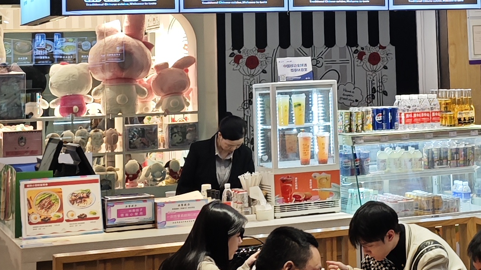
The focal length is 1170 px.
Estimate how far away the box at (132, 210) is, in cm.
663.3
